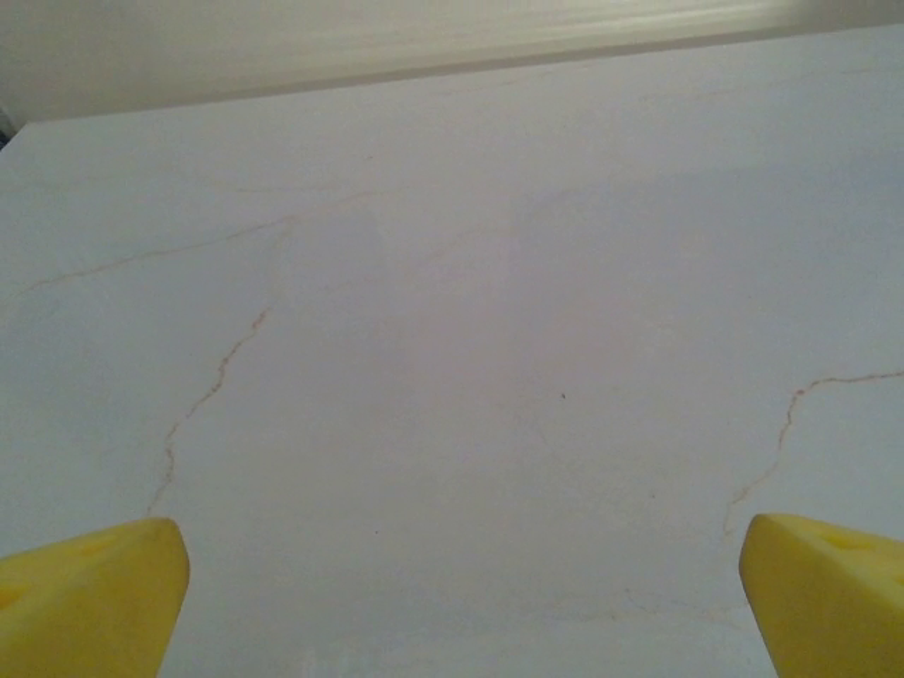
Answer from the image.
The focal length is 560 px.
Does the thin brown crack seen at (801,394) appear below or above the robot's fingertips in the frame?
The thin brown crack seen at (801,394) appears above the robot's fingertips in the frame.
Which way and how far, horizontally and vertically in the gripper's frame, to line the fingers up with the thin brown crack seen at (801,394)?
Move the gripper 11.7 cm to the right and 2.7 cm down.
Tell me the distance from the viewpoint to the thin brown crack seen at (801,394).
About 18.8 cm from the camera.
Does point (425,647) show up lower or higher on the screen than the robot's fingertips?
In the 2D image, point (425,647) appears lower than the robot's fingertips.
